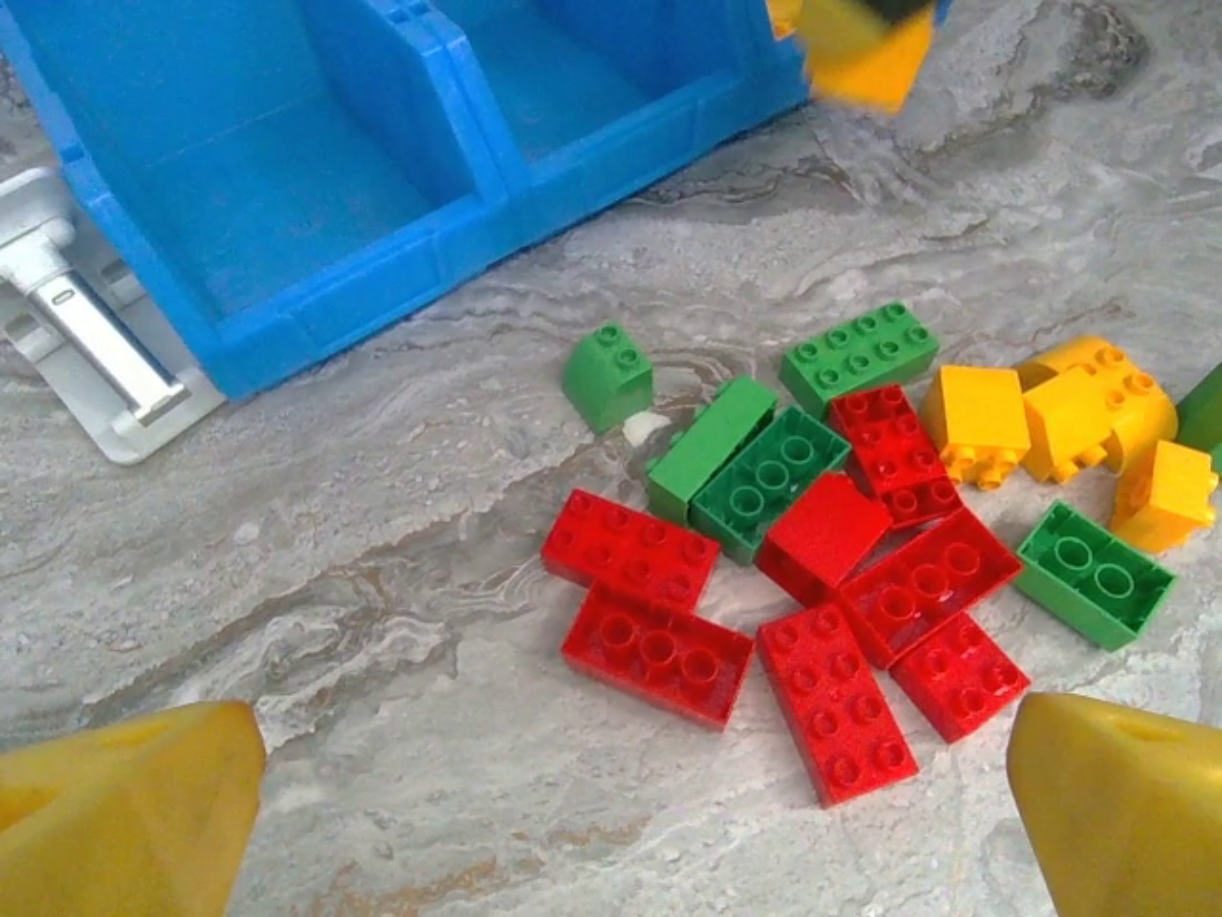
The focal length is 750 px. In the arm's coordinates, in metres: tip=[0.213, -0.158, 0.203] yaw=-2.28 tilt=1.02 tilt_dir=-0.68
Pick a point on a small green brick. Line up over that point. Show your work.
Small green brick: at (611, 371)
Where the gripper would land: (659, 866)
Error right in the picture ≈ -0.016 m
Error up in the picture ≈ 0.186 m
Picture right, in the arm's axes = (cos(yaw), sin(yaw)) = (cos(-2.28), sin(-2.28)) = (-0.651, -0.759)
Picture up, in the arm's axes = (-sin(yaw), cos(yaw)) = (0.759, -0.651)
Move = error right · picture right + error up · picture up = -0.016 · (-0.651, -0.759) + 0.186 · (0.759, -0.651) = (0.152, -0.109) m
New position = tip + move = (0.213, -0.158) + (0.152, -0.109) = (0.365, -0.267) m
Length of the move = √(0.152² + (-0.109)²) = 0.187 m
Lined up to begin with (within 0.02 m)? 0.187 ≥ 0.02, so no
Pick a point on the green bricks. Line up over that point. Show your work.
Green bricks: at (764, 478)
Where the gripper would land: (659, 866)
Error right in the picture ≈ 0.046 m
Error up in the picture ≈ 0.140 m
Picture right, in the arm's axes = (cos(yaw), sin(yaw)) = (cos(-2.28), sin(-2.28)) = (-0.651, -0.759)
Picture up, in the arm's axes = (-sin(yaw), cos(yaw)) = (0.759, -0.651)
Move = error right · picture right + error up · picture up = 0.046 · (-0.651, -0.759) + 0.140 · (0.759, -0.651) = (0.076, -0.126) m
New position = tip + move = (0.213, -0.158) + (0.076, -0.126) = (0.289, -0.284) m
Length of the move = √(0.076² + (-0.126)²) = 0.147 m
Lined up to begin with (within 0.02 m)? 0.147 ≥ 0.02, so no
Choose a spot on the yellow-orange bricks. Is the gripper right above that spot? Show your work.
Yellow-orange bricks: at (1041, 419)
Where the gripper would land: (659, 866)
Error right in the picture ≈ 0.159 m
Error up in the picture ≈ 0.156 m
Picture right, in the arm's axes = (cos(yaw), sin(yaw)) = (cos(-2.28), sin(-2.28)) = (-0.651, -0.759)
Picture up, in the arm's axes = (-sin(yaw), cos(yaw)) = (0.759, -0.651)
Move = error right · picture right + error up · picture up = 0.159 · (-0.651, -0.759) + 0.156 · (0.759, -0.651) = (0.015, -0.222) m
New position = tip + move = (0.213, -0.158) + (0.015, -0.222) = (0.228, -0.380) m
Length of the move = √(0.015² + (-0.222)²) = 0.223 m
Lined up (within 0.02 m)? 0.223 ≥ 0.02, so no
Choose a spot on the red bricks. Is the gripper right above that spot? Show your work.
Red bricks: at (659, 650)
Where the gripper would land: (659, 866)
Error right in the picture ≈ 0.002 m
Error up in the picture ≈ 0.069 m
Picture right, in the arm's axes = (cos(yaw), sin(yaw)) = (cos(-2.28), sin(-2.28)) = (-0.651, -0.759)
Picture up, in the arm's axes = (-sin(yaw), cos(yaw)) = (0.759, -0.651)
Move = error right · picture right + error up · picture up = 0.002 · (-0.651, -0.759) + 0.069 · (0.759, -0.651) = (0.051, -0.046) m
New position = tip + move = (0.213, -0.158) + (0.051, -0.046) = (0.264, -0.204) m
Length of the move = √(0.051² + (-0.046)²) = 0.069 m
Lined up (within 0.02 m)? 0.069 ≥ 0.02, so no
